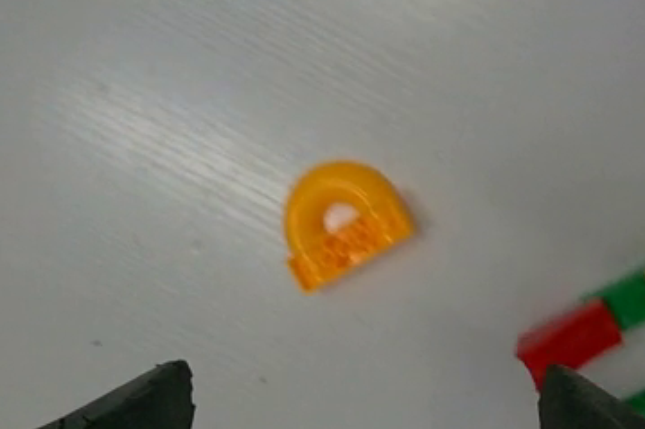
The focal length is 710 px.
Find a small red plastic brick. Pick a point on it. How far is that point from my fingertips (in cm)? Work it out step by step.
Where the fingertips would meet: at (362, 380), depth: about 14.9 cm
Small red plastic brick: at (583, 332), depth: about 23.3 cm
Forward = object depth - fingertip depth = 23.3 - 14.9 = 8.4 cm
Right of the fingertips: about 7.0 cm
Down from the fingertips: about -0.5 cm
Straight-line distance = sqrt(forward^2 + right^2 + down^2) = sqrt(8.4^2 + 7.0^2 + (-0.5)^2) = 10.9 cm
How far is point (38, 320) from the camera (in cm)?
31.1
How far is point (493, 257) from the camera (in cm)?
25.1
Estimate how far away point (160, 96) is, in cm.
26.5
